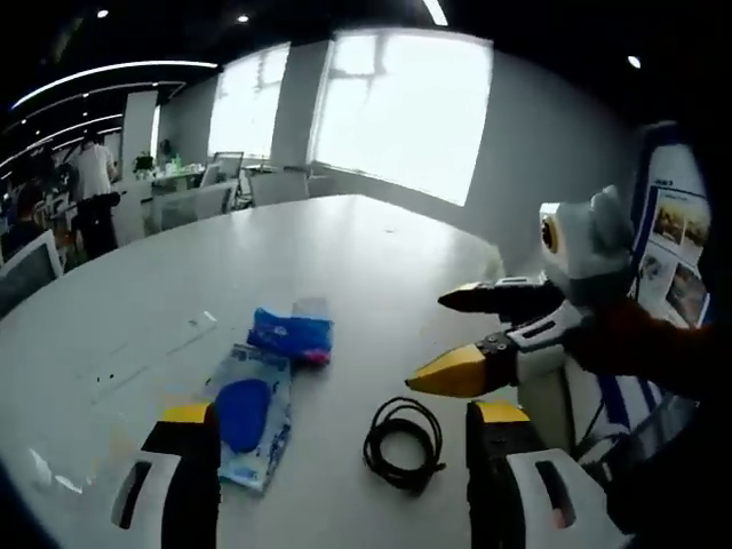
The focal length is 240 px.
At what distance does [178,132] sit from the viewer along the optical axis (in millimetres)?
3332

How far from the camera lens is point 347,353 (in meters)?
0.414

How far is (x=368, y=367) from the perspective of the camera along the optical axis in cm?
39.4

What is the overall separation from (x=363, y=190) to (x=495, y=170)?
53.55 inches

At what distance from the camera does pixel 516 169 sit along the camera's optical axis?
58.80 inches

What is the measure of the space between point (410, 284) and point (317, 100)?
270.7 cm

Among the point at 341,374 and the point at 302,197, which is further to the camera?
the point at 302,197

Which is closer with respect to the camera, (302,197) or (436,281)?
(436,281)

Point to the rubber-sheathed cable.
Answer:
(405, 446)

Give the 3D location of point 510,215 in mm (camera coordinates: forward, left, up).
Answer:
(1683, -1343, 649)

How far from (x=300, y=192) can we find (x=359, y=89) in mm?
1592

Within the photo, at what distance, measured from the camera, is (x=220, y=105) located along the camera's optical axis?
2854 mm

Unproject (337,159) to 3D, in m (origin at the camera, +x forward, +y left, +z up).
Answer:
(2.428, 0.171, 1.474)

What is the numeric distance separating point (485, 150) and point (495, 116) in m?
0.358

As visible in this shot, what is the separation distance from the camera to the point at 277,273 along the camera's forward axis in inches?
23.17

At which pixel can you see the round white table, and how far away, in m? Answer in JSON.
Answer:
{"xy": [149, 333], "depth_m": 0.343}

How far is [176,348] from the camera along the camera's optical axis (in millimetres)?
338

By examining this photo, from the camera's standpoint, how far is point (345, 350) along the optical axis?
419 mm

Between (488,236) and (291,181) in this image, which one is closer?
(291,181)
